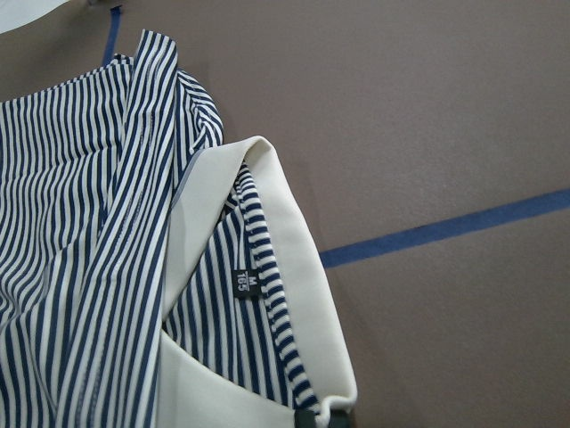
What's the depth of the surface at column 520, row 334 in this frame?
I'd say 6.6 in.
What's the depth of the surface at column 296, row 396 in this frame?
I'd say 6.5 in.
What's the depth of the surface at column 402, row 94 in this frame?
I'd say 10.2 in.
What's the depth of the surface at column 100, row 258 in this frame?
I'd say 8.9 in.
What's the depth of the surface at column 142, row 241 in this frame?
I'd say 8.8 in.
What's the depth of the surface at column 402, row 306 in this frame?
I'd say 7.3 in.
